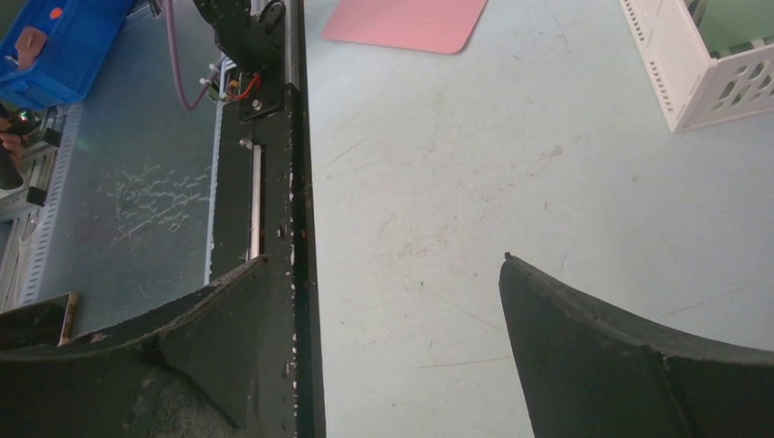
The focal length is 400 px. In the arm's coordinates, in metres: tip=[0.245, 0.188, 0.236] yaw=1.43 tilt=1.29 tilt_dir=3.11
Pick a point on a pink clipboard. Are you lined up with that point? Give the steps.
Pink clipboard: at (420, 25)
Spot straight below the gripper: (479, 326)
Error right in the image: about -0.042 m
Error up in the image: about 0.367 m
Image right, in the arm's axes = (cos(yaw), sin(yaw)) = (cos(1.43), sin(1.43)) = (0.140, 0.990)
Image up, in the arm's axes = (-sin(yaw), cos(yaw)) = (-0.990, 0.140)
Move = error right * image right + error up * image up = -0.042 * (0.140, 0.990) + 0.367 * (-0.990, 0.140) = (-0.369, 0.010) m
Target = tip + move = (0.245, 0.188) + (-0.369, 0.010) = (-0.124, 0.198) m
Length of the move = sqrt((-0.369)^2 + 0.010^2) = 0.369 m
Lined up (within 0.02 m)? 0.369 >= 0.02, so no
